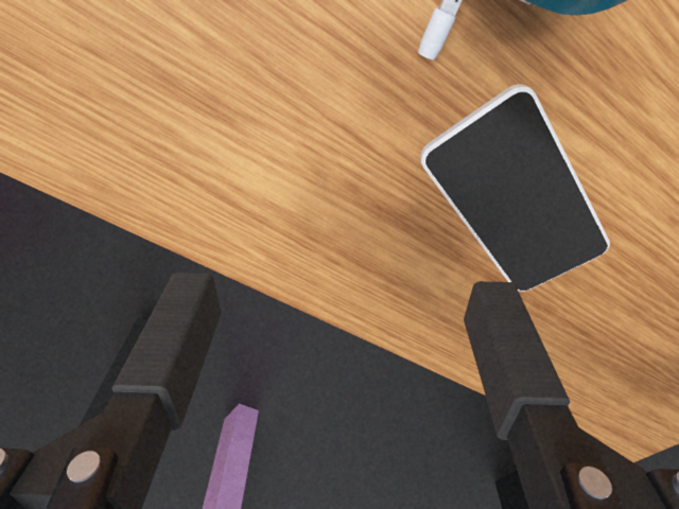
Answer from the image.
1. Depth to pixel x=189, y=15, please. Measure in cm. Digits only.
20.8
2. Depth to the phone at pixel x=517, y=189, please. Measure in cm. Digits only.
25.9
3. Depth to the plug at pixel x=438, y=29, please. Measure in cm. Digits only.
20.1
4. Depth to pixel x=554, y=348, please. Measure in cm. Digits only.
36.6
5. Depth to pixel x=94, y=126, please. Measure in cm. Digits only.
24.5
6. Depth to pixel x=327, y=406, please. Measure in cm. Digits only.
203.1
